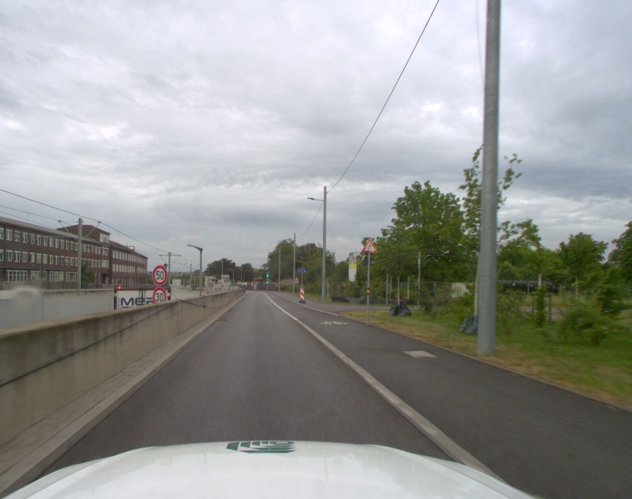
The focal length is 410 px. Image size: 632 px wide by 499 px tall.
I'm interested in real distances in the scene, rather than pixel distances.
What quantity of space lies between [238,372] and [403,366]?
2947 millimetres

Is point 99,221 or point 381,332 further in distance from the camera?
point 99,221

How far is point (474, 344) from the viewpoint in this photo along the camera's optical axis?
33.4 ft

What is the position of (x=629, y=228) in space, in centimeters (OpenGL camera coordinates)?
(5018, 303, -7703)

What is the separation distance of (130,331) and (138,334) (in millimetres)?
430

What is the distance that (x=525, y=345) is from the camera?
1018cm

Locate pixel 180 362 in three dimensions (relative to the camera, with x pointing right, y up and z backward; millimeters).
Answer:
(-2703, -2193, -7692)

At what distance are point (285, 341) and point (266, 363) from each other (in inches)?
121

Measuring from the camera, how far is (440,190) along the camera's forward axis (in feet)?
205

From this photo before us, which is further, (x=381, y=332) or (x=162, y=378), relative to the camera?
(x=381, y=332)

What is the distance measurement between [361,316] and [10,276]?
7687 centimetres

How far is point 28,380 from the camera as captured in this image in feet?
12.0

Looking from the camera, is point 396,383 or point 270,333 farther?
point 270,333

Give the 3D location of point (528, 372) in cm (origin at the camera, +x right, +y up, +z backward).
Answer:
(332, -198, -711)

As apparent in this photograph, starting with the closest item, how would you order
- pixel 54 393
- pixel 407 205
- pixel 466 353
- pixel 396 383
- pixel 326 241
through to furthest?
pixel 54 393 → pixel 396 383 → pixel 466 353 → pixel 326 241 → pixel 407 205

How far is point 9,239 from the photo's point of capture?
6925 cm

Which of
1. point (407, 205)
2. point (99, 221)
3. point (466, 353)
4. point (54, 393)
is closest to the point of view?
point (54, 393)

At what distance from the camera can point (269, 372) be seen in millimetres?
7104

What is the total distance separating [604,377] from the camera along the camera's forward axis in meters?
6.93

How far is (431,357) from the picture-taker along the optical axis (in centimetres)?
852

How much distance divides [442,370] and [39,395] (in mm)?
6034

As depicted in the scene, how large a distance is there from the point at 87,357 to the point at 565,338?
12395 mm

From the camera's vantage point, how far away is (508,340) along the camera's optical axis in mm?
11416
